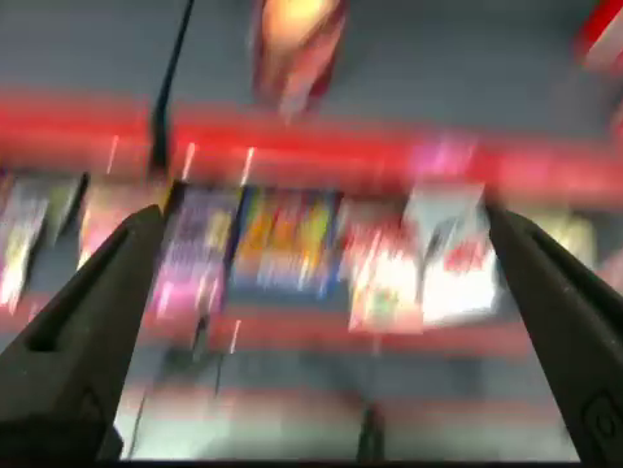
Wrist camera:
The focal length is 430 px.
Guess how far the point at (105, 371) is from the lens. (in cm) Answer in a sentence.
The depth of the point at (105, 371) is 8.4 cm.
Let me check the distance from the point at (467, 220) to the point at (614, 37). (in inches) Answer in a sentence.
In the real scene, the point at (467, 220) and the point at (614, 37) are separated by 15.2 in, point to point.
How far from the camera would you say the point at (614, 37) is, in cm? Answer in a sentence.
The point at (614, 37) appears at a camera distance of 42.2 cm.
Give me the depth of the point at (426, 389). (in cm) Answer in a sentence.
Along the camera's viewing axis, the point at (426, 389) is 101.3 cm out.
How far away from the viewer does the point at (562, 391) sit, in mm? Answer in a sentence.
Along the camera's viewing axis, the point at (562, 391) is 95 mm out.
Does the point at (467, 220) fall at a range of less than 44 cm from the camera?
no
